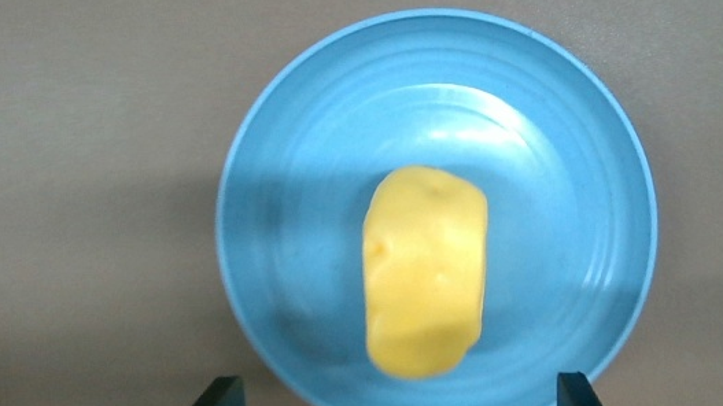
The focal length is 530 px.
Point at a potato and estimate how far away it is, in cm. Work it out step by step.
Location: (425, 270)
Opposite edges: (418, 379), (427, 167)
Apparent size = √((427 − 418)² + (379 − 167)²) = 212 px
True size ≈ 9.1 cm
Distance = focal length × true size ÷ apparent size = 530 × 9.1 ÷ 212 = 22.8 cm
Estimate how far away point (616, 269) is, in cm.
24.5
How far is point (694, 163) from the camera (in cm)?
25.2
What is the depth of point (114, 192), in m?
0.265
